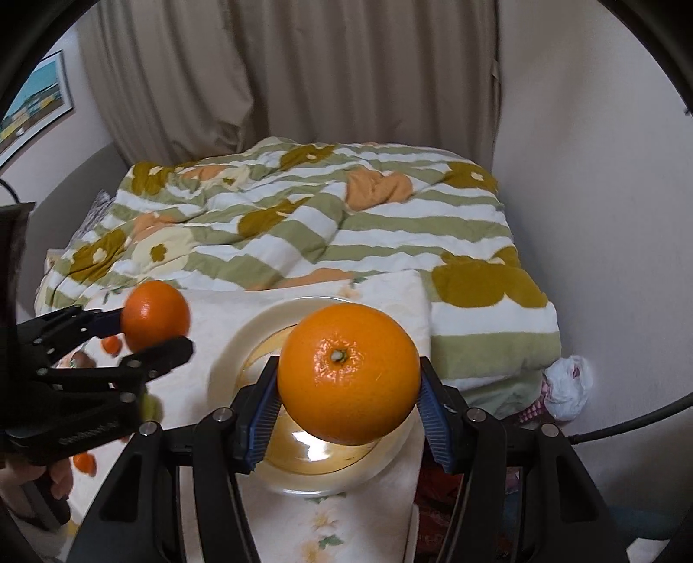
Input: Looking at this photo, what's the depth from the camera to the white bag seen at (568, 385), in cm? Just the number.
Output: 43.5
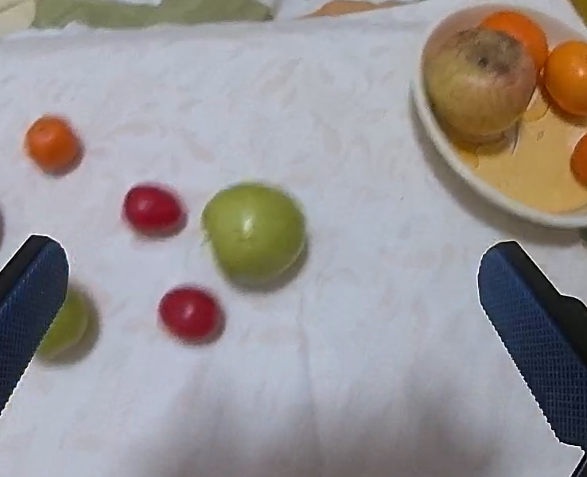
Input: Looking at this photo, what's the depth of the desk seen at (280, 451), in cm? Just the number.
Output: 24.8
